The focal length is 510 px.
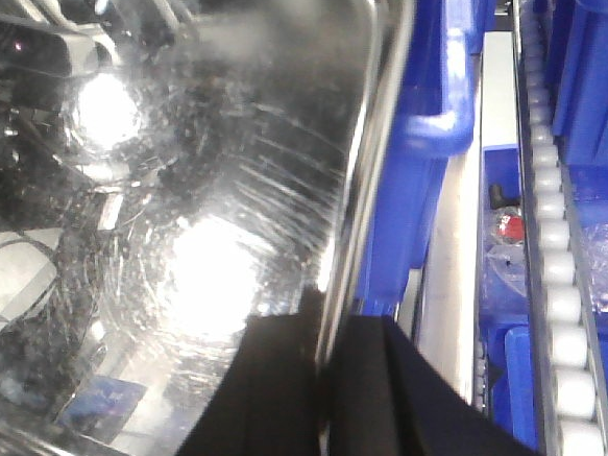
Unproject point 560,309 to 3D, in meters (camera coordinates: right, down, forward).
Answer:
(0.188, 0.059, 0.378)

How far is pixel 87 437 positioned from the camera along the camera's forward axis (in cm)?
18.7

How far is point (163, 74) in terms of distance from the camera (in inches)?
7.30

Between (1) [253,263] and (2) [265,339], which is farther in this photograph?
(1) [253,263]

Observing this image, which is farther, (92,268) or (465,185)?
(465,185)

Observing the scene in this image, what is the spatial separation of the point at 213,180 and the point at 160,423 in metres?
0.081

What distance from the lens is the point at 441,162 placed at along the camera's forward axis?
0.285 m

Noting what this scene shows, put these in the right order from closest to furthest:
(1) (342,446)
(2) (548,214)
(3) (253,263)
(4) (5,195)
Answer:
(1) (342,446) < (3) (253,263) < (4) (5,195) < (2) (548,214)

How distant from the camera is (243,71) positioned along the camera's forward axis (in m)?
0.176

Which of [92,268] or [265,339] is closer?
[265,339]

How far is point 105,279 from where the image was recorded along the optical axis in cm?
18.7

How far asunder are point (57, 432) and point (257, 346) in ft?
0.418

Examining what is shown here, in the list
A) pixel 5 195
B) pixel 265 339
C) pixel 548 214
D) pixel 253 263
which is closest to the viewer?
pixel 265 339

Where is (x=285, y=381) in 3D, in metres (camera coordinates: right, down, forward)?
(-0.003, 0.028, 0.095)

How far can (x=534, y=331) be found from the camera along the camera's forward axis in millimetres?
381

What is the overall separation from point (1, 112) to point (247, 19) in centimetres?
11.9

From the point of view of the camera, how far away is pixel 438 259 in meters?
0.413

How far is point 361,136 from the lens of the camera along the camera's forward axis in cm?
14.5

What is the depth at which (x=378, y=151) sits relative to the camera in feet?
0.450

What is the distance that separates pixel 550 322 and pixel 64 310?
1.057ft

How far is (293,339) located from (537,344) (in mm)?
319

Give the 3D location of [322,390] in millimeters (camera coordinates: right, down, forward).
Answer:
(4, 30, 97)

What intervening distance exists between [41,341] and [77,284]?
2.9cm
